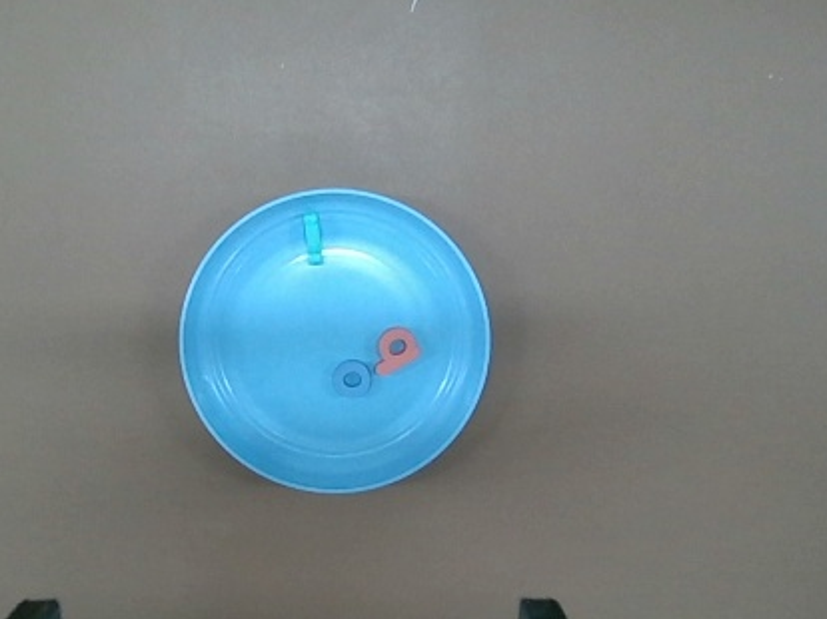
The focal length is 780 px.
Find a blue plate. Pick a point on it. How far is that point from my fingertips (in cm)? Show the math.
Where the fingertips would meet: pixel (293, 616), depth ≈ 16.4 cm
Blue plate: pixel (332, 320), depth ≈ 51.1 cm
Forward = object depth − fingertip depth = 51.1 − 16.4 = 34.7 cm
Right of the fingertips ≈ 0.4 cm
Down from the fingertips ≈ -6.5 cm
Distance = √(forward² + right² + down²) = √(34.7² + 0.4² + (-6.5)²) = 35.3 cm
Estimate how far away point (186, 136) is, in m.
0.497
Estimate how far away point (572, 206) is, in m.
0.504
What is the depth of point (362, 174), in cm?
50.0
